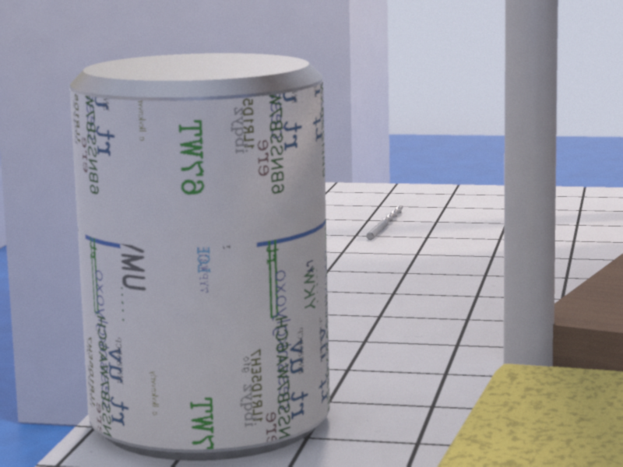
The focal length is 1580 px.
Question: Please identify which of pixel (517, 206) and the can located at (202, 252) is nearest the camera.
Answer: The can located at (202, 252)

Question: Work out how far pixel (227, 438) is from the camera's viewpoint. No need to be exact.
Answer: 0.5 metres

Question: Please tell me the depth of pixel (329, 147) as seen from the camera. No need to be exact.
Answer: 2.3 metres

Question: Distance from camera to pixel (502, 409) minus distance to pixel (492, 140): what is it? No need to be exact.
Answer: -4.5 metres

